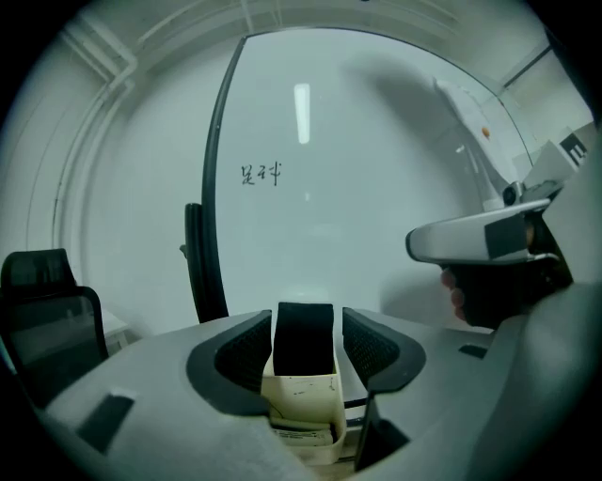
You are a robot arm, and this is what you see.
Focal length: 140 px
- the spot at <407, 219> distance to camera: 14.3 cm.
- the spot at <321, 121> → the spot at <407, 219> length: 15.8 cm.
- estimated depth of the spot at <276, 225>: 14.5 cm.
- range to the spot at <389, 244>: 14.3 cm.
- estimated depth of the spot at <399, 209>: 14.3 cm.
